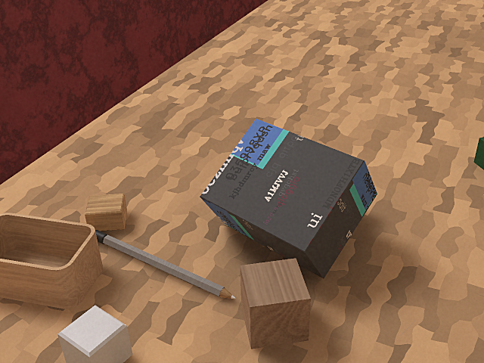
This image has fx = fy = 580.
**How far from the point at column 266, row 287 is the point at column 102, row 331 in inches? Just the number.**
3.8

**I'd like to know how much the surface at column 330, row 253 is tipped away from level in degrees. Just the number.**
90

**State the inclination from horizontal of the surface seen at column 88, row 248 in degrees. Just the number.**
89

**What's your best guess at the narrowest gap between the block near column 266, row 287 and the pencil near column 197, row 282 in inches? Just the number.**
0.2

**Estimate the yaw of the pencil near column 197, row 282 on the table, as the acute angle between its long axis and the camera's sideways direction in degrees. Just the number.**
33

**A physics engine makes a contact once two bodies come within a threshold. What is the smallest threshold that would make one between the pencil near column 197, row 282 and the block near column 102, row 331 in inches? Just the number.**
2.5

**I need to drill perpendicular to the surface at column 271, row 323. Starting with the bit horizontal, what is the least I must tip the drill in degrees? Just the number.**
0

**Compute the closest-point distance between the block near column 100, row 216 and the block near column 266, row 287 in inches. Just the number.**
4.9

